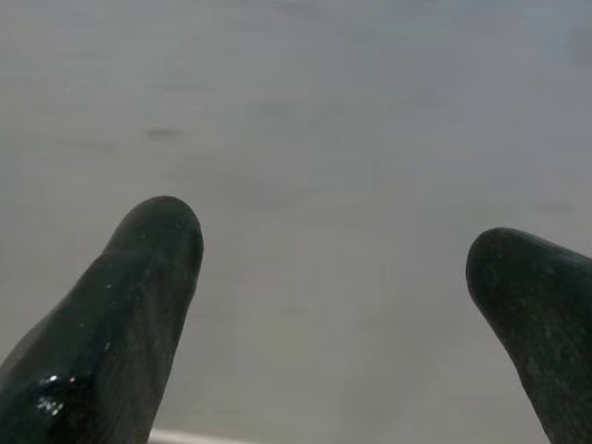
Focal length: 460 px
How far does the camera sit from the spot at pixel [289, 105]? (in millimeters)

around 385 mm

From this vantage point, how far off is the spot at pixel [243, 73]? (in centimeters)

around 37.0 cm

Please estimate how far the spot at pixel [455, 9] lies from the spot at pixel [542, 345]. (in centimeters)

around 32.0 cm

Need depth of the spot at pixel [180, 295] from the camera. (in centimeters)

around 8.6 cm

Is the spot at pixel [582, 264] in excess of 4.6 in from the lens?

nope

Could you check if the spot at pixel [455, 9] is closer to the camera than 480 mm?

yep

